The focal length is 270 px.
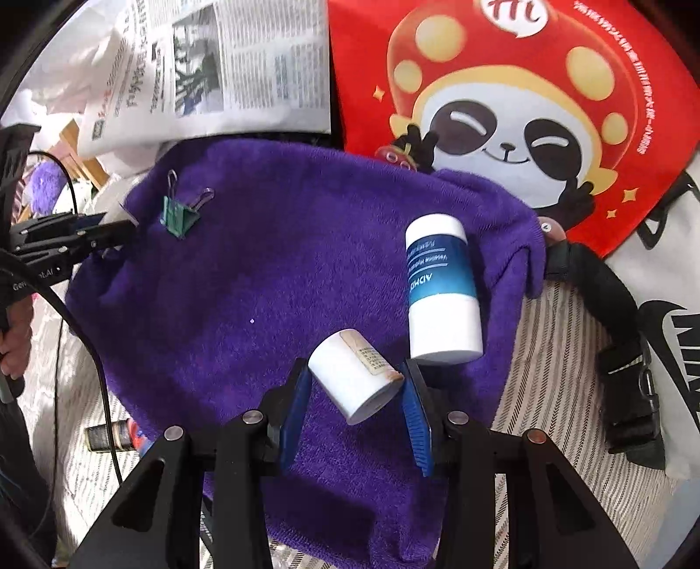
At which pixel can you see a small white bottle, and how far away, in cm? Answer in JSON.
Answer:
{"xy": [352, 377], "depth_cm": 9.8}

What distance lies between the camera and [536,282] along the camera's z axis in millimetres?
138

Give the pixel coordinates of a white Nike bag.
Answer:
[656, 307]

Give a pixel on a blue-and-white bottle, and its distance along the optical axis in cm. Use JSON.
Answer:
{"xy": [442, 289], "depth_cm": 11.7}

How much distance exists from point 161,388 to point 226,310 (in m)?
0.072

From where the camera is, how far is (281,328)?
149 millimetres

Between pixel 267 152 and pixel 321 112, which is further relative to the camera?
pixel 267 152

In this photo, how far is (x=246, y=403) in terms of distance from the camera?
13.2 cm

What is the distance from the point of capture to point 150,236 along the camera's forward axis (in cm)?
19.1

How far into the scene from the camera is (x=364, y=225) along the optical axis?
0.173 meters

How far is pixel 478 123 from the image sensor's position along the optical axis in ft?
0.379

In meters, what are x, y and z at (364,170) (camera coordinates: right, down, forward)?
(0.006, -0.083, 0.162)

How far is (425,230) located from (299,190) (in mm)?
105

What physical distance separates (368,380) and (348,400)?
1.1cm

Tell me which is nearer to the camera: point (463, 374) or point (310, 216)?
point (463, 374)

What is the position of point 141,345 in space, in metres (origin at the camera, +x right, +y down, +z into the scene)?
(-0.157, 0.035, 0.148)

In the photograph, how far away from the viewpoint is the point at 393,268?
16.0 centimetres

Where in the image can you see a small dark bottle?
[98,438]

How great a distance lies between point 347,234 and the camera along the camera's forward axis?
172mm

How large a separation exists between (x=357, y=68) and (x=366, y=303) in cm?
14.5
